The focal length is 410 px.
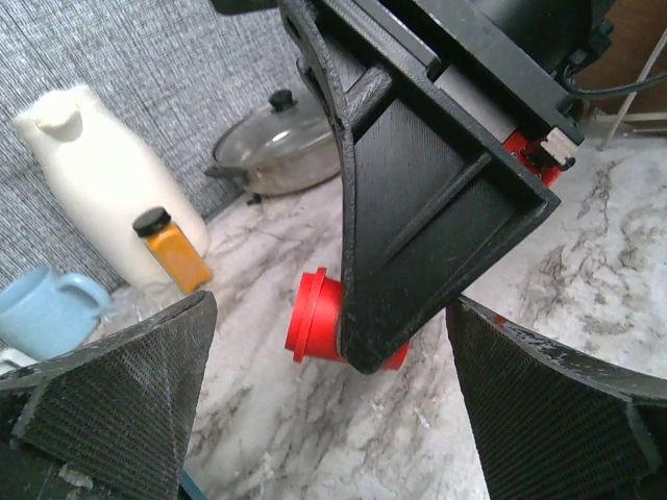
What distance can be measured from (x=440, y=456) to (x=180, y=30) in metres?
0.67

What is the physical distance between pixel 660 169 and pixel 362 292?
0.42m

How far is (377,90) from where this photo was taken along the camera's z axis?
11.9 centimetres

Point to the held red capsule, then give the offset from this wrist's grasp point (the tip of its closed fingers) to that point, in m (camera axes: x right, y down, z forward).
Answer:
(315, 318), offset (0.000, 0.005, -0.011)

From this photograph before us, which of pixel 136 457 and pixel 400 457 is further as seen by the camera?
pixel 400 457

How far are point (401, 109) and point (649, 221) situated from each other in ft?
1.13

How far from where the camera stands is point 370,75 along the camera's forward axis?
119 millimetres

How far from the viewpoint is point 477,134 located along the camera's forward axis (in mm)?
112

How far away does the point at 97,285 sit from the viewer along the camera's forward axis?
0.49 m

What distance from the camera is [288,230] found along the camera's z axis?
54.9 cm

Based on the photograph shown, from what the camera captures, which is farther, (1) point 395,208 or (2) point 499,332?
(1) point 395,208

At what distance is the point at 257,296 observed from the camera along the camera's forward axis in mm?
463

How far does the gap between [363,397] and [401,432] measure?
4.3cm

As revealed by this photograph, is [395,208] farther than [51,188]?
No

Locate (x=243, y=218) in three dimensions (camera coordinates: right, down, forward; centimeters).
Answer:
(-13.6, -5.0, 61.9)

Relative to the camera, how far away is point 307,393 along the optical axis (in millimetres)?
341

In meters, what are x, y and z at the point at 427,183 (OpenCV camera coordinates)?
(0.030, -0.021, 0.127)

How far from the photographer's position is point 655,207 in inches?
14.28
